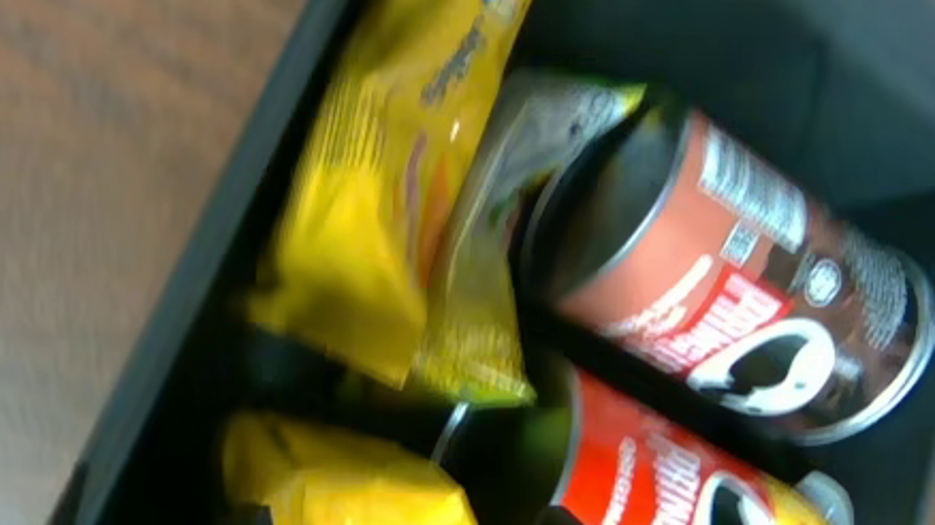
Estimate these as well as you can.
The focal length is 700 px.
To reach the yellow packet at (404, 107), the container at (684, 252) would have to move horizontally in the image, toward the left.
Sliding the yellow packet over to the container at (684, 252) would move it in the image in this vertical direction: down.
